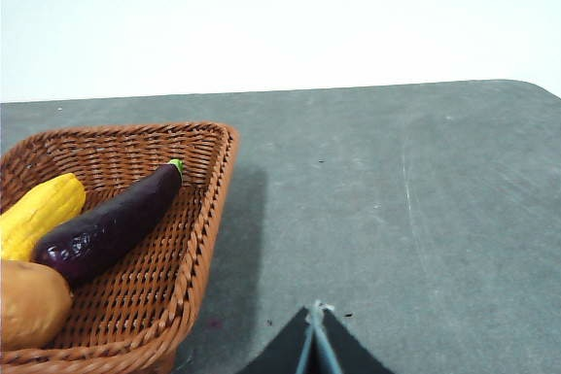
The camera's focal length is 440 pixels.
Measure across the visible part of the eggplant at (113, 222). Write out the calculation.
Physical size ~ 3.9 cm
Opposite edges: (102, 203), (130, 250)
Size in pixels = sqrt((130 - 102)**2 + (250 - 203)**2) = 55 px
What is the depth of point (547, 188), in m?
0.431
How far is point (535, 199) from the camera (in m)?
0.416
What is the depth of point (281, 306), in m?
0.302
